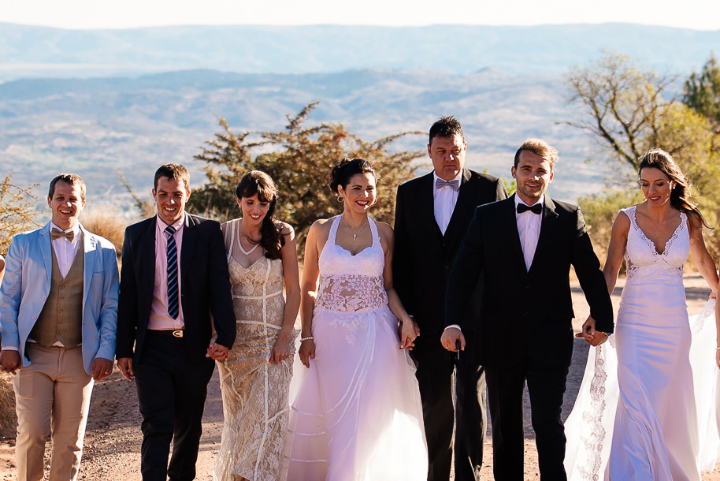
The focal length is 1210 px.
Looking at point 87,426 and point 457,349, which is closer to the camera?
point 457,349

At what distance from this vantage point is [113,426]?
13903mm

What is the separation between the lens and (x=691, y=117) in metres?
40.2

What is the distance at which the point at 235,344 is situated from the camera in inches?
313

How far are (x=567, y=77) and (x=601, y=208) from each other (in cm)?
782

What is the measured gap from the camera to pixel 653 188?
7297 mm

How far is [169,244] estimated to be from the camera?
7.88 metres

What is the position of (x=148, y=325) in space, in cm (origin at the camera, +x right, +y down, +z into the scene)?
(-132, 53, 786)

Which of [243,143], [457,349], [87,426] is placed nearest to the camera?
[457,349]

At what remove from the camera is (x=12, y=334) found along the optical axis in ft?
25.4

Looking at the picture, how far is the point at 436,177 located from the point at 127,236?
201 centimetres

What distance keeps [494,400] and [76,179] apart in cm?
295

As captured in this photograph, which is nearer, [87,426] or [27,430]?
[27,430]

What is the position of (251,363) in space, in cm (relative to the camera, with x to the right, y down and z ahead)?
(-69, 79, 796)

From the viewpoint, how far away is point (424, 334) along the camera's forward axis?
803cm

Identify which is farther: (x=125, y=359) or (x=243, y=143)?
(x=243, y=143)

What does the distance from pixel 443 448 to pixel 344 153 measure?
51.6 ft

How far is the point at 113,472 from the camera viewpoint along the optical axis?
10.7 m

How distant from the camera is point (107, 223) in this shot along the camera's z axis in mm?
27425

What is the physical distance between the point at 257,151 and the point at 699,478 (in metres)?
26.5

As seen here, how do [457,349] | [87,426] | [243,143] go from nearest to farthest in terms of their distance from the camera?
[457,349] → [87,426] → [243,143]

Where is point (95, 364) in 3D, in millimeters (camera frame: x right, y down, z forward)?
(-1626, 773, 7799)

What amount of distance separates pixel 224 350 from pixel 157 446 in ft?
2.40
